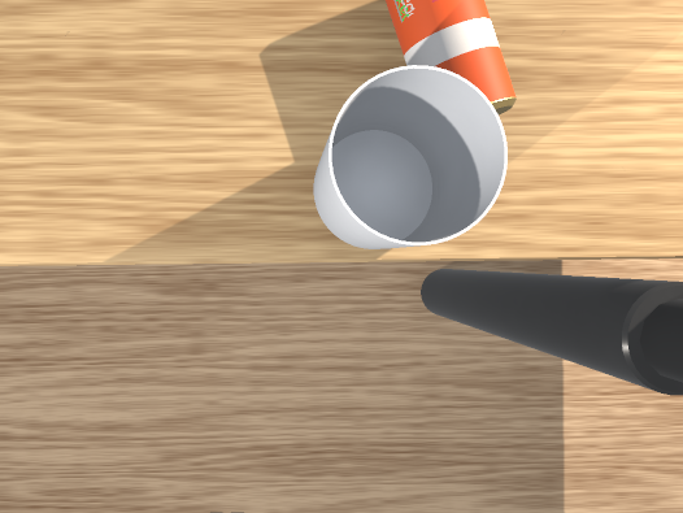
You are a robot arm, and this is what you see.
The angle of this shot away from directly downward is 6 degrees.
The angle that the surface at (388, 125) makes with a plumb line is 1 degree.
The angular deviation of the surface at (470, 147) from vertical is 0 degrees.
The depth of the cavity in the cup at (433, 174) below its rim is 150 mm.
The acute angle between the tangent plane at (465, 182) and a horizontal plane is 90 degrees.
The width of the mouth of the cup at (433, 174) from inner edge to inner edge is 95 mm.
